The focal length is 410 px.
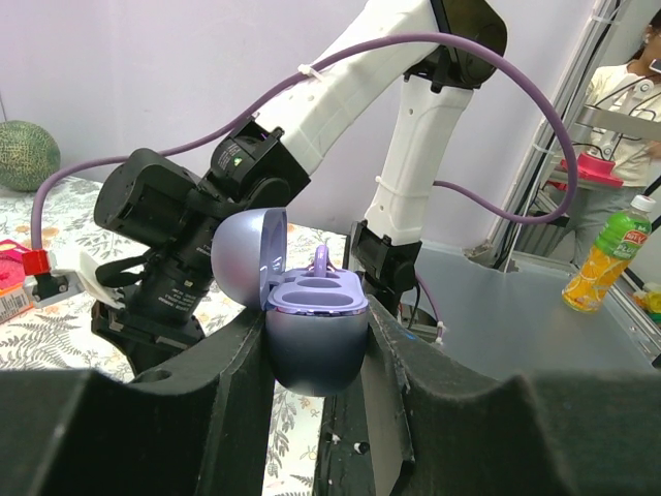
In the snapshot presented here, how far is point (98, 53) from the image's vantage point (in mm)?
740

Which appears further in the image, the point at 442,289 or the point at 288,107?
the point at 442,289

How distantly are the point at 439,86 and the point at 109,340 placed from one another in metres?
0.39

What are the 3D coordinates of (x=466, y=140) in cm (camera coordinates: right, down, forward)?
(27.0, -21.0, 75.7)

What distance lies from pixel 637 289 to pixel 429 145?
2.76 metres

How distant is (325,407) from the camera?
18.08 inches

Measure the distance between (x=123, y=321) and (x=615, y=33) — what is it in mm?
785

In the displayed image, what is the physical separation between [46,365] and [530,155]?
0.80 metres

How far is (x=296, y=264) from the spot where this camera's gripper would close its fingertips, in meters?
0.55

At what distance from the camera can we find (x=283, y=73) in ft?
2.38

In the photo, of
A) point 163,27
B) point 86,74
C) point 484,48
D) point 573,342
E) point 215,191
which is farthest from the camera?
point 86,74

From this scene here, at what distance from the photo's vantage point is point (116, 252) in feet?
2.08

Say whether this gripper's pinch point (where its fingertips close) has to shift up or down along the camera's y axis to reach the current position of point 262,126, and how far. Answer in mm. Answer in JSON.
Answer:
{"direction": "up", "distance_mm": 127}

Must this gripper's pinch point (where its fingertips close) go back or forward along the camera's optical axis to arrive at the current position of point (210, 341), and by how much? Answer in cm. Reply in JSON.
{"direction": "back", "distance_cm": 5.4}

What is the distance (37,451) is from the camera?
30 millimetres

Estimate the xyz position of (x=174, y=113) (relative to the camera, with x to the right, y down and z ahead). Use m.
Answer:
(-0.287, -0.268, 0.780)

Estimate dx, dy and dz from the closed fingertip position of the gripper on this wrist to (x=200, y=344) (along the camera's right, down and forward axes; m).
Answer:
(-0.027, 0.004, -0.056)

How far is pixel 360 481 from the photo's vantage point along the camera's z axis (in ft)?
1.29

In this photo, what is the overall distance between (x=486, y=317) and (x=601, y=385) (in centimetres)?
68.9

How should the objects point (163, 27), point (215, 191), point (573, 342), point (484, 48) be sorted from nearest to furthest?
point (215, 191) < point (484, 48) < point (573, 342) < point (163, 27)

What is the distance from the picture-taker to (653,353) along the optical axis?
26.05 inches

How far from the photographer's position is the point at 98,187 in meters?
0.80

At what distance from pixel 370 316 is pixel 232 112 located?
73.3cm

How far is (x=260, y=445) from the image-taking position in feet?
0.36

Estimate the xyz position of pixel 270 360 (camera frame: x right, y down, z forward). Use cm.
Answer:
(-1.4, 2.9, 11.0)

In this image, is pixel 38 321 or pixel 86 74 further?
pixel 86 74

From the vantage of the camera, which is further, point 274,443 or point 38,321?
point 38,321
